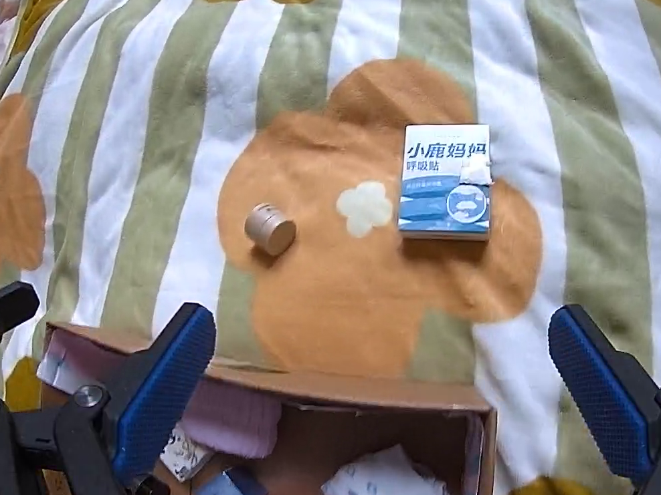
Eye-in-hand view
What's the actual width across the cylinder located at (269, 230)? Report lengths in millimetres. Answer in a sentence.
Side to side, the width of the cylinder located at (269, 230) is about 41 mm.

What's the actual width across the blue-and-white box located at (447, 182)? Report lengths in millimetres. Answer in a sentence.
Side to side, the width of the blue-and-white box located at (447, 182) is about 65 mm.

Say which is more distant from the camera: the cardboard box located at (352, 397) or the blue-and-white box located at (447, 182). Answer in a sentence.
Looking at the cardboard box located at (352, 397) and the blue-and-white box located at (447, 182), the one further back is the blue-and-white box.

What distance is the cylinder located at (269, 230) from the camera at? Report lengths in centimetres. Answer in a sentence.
The cylinder located at (269, 230) sits 30.2 cm from the camera.

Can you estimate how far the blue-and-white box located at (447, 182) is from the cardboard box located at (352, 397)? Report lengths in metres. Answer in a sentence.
Taking depth into account, the cardboard box located at (352, 397) and the blue-and-white box located at (447, 182) are 0.163 m apart.

